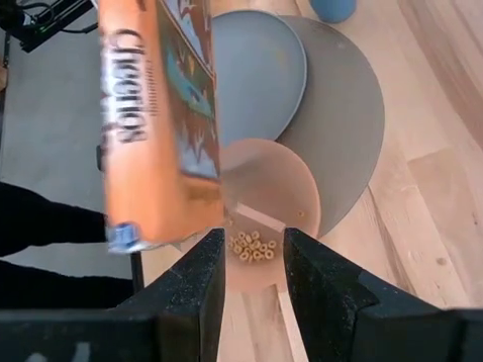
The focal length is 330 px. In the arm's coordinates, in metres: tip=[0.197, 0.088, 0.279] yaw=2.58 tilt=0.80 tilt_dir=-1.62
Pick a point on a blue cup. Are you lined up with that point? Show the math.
Blue cup: at (335, 14)
Going straight down, the gripper lands at: (357, 275)
Offset right in the picture ≈ 0.015 m, after correcting for the viewing angle (in raw pixels, the point is left of the landing spot)
Offset up in the picture ≈ 0.335 m
Picture right, in the arm's axes = (cos(yaw), sin(yaw)) = (cos(2.58), sin(2.58)) = (-0.846, 0.533)
Picture up, in the arm's axes = (-sin(yaw), cos(yaw)) = (-0.533, -0.846)
Move = offset right × picture right + offset up × picture up = 0.015 × (-0.846, 0.533) + 0.335 × (-0.533, -0.846) = (-0.191, -0.275) m
New position = tip + move = (0.197, 0.088) + (-0.191, -0.275) = (0.006, -0.187) m
Distance to move = √((-0.191)² + (-0.275)²) = 0.335 m
Lined up (within 0.02 m)? 0.335 ≥ 0.02, so no
